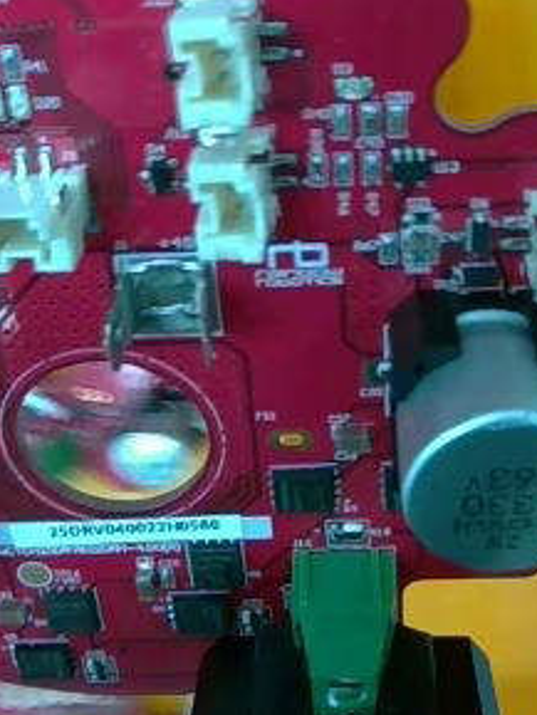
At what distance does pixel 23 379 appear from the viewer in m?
0.107

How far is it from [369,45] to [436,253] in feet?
0.072

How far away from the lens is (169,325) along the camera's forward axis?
10.2 centimetres

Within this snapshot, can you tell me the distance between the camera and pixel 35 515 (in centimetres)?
11.6

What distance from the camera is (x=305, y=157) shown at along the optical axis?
0.301 feet

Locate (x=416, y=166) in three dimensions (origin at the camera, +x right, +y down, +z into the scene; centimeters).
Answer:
(1.4, -1.8, 9.2)

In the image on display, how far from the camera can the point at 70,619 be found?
12.4cm

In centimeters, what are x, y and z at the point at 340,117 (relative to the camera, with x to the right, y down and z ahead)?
(0.7, -2.3, 9.0)

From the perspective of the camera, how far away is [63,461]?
0.112 m

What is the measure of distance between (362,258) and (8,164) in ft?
0.116

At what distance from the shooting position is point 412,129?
9.0 centimetres

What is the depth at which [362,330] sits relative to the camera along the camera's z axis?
10.1cm

